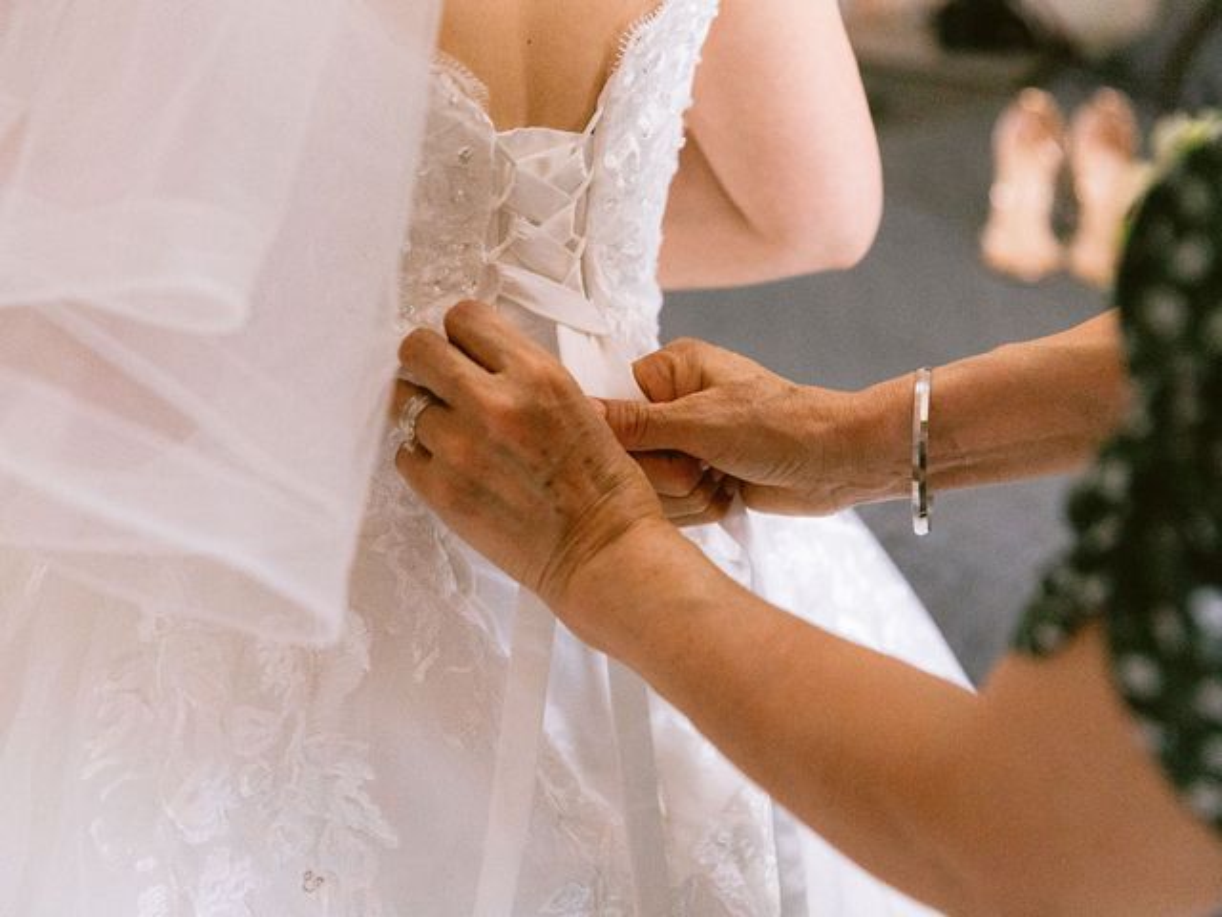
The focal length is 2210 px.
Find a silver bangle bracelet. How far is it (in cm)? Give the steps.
Position in the image: (921, 451)
Edges: (921, 533), (923, 367)
Size in the image = √((923 - 921)² + (533 - 367)²) = 166 px
Physical size ≈ 6.8 cm
Distance from the camera = focal length · physical size / size in the image = 2210 · 6.8 / 166 = 90.5 cm
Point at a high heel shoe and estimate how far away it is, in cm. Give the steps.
Position in the image: (1102, 182)
Edges: (1095, 285), (1110, 90)
Size in the image = √((1110 - 1095)² + (285 - 90)²) = 196 px
Physical size ≈ 18.8 cm
Distance from the camera = focal length · physical size / size in the image = 2210 · 18.8 / 196 = 212.0 cm
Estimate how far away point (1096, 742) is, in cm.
64.3
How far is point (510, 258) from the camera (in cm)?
85.5
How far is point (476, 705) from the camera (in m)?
0.840
